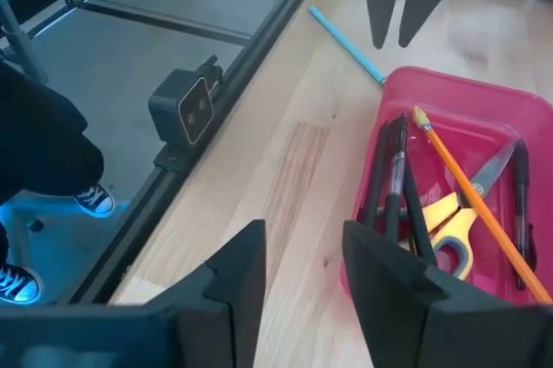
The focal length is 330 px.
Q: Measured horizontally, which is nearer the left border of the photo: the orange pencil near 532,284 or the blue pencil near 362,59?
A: the blue pencil
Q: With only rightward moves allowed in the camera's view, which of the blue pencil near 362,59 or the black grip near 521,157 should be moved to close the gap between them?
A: the blue pencil
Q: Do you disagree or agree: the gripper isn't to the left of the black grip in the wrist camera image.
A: disagree
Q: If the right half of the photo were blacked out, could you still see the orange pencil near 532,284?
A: no
